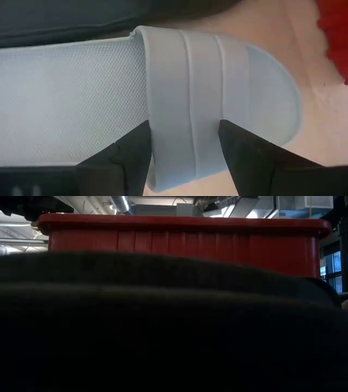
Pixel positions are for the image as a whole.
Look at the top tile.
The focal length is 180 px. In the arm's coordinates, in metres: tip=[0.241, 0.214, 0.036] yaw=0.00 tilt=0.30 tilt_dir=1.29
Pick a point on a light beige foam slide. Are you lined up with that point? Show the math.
Light beige foam slide: pixel (179, 98)
Spot straight below the gripper: (190, 127)
Error right in the image ≈ -0.007 m
Error up in the image ≈ 0.018 m
Image right, in the arm's axes = (cos(yaw), sin(yaw)) = (cos(0.00), sin(0.00)) = (1.000, 0.000)
Image up, in the arm's axes = (-sin(yaw), cos(yaw)) = (0.000, 1.000)
Move = error right * image right + error up * image up = -0.007 * (1.000, 0.000) + 0.018 * (0.000, 1.000) = (-0.007, 0.018) m
New position = tip + move = (0.241, 0.214) + (-0.007, 0.018) = (0.234, 0.232) m
Length of the move = sqrt((-0.007)^2 + 0.018^2) = 0.019 m
Lined up (within 0.02 m)? 0.019 < 0.02, so yes
